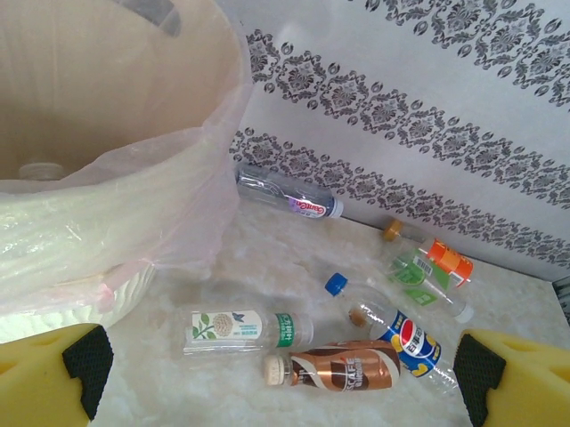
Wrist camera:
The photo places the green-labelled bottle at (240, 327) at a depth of 38 cm.
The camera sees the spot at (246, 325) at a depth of 39 cm.
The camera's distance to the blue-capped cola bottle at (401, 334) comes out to 46 cm.
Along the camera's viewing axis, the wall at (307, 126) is 48 cm out.
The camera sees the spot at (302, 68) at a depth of 41 cm.
